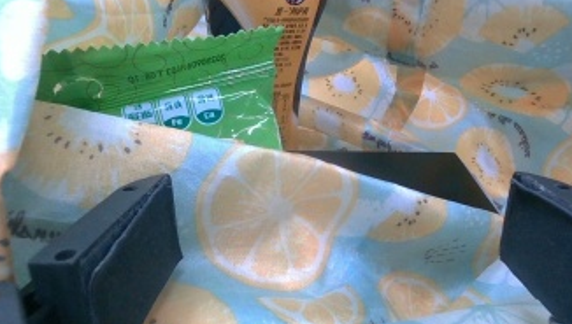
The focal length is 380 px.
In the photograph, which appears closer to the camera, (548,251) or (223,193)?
(548,251)

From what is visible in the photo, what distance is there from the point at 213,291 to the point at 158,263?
0.83 inches

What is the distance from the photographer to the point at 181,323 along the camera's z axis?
0.09 m

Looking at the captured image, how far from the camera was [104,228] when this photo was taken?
6.7 centimetres

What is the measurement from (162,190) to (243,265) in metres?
0.04

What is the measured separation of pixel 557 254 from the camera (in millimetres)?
74

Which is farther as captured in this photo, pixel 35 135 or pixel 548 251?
pixel 35 135

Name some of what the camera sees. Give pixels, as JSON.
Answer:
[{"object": "cloth", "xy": [281, 211]}, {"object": "orange bottle", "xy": [269, 0]}, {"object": "green packet", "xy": [167, 88]}]

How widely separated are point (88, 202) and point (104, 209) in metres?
0.02

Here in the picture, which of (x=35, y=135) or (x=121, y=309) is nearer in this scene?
(x=121, y=309)

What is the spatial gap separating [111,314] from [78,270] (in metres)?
0.01

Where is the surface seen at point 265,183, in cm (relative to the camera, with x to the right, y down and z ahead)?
(-0.6, 0.7, 11.9)

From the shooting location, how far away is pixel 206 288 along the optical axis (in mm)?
98

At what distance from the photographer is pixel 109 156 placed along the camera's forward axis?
9.5 cm

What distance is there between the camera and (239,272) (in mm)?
115

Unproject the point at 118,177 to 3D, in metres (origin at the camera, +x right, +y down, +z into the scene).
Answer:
(-0.041, 0.004, 0.094)

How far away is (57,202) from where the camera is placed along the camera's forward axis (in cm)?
9.7

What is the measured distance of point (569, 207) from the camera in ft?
0.24
